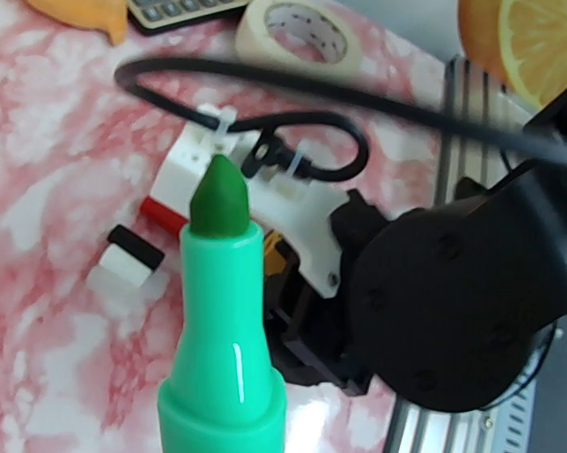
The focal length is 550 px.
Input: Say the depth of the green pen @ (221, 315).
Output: 0.054m.
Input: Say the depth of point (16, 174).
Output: 0.342m.
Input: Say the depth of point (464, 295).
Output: 0.133m.
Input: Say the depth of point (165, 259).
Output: 0.356m.
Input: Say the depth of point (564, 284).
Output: 0.119m.
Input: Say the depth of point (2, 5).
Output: 0.407m.
